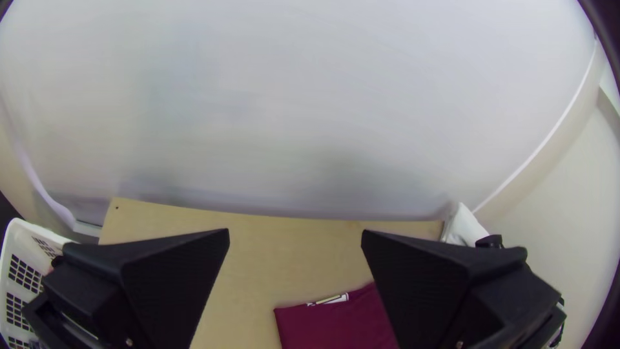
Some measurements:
Input: Q: distance between the t-shirt at [329, 326] and the spot at [176, 100]? Report lengths in cm.
Output: 49.6 cm
Input: So how far away from us is the t-shirt at [329, 326] in this picture? Report lengths in cm.
Output: 36.0 cm
Input: Which is the more faraway one, the spot at [319, 44] or the spot at [296, 107]?
Output: The spot at [296, 107]
Input: Depth estimate for the spot at [298, 130], please. Report lengths in cm.
Output: 41.1 cm
Input: How much further from the camera does the spot at [176, 100] appear to be than the spot at [400, 36]? Report lengths in cm.
Output: 5.0 cm
